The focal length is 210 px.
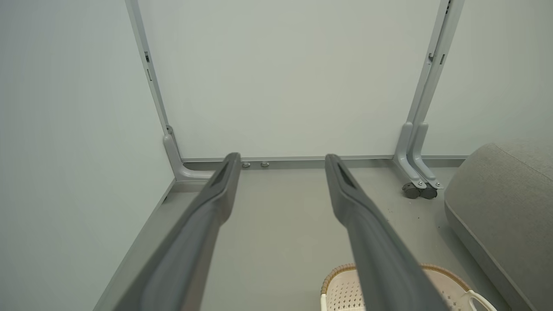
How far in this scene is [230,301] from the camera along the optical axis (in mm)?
512

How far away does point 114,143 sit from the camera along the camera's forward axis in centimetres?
48.3

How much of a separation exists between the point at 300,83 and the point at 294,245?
0.543 metres

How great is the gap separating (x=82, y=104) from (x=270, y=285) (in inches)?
23.24

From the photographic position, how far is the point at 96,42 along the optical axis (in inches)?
16.79

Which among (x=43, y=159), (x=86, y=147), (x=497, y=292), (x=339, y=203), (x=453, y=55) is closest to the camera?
(x=339, y=203)

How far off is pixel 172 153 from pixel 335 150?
63.7 cm

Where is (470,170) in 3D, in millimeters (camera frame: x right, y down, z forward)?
(520, 58, 552)

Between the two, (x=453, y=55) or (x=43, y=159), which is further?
(x=453, y=55)

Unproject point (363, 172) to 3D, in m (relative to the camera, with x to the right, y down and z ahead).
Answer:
(0.382, 0.106, 0.940)

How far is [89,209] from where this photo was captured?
41.0 cm

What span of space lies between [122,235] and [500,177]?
0.912 metres

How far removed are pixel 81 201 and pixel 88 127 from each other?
5.77 inches

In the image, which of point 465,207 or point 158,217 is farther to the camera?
point 158,217

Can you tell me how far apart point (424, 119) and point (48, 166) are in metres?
1.106

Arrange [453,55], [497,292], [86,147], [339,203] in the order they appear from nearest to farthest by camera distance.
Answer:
[339,203]
[86,147]
[497,292]
[453,55]

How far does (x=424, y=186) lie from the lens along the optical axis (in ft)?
2.563

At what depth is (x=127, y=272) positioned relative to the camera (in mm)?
564

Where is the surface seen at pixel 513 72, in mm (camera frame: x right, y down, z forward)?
(888, -290, 746)

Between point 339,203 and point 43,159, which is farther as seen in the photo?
point 43,159

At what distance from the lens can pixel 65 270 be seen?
0.350 metres

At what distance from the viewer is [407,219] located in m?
0.716

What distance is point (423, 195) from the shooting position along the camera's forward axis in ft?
2.608
